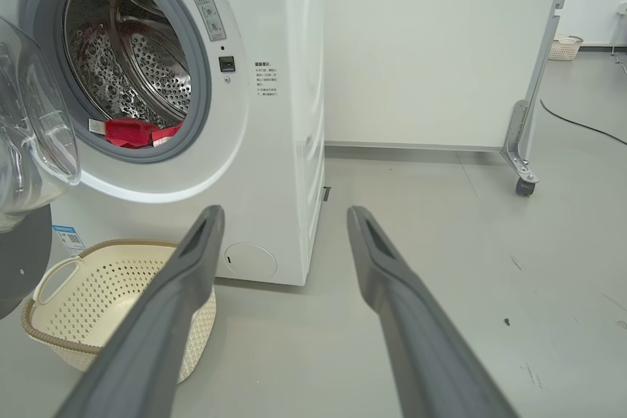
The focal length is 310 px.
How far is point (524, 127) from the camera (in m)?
0.97
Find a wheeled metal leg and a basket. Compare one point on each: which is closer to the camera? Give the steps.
Wheeled metal leg: pixel (525, 185), depth ≈ 86.1 cm
Basket: pixel (71, 320), depth ≈ 59.1 cm
Comparison: 59.1 < 86.1
Answer: basket
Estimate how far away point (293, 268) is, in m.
0.64
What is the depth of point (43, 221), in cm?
45.9
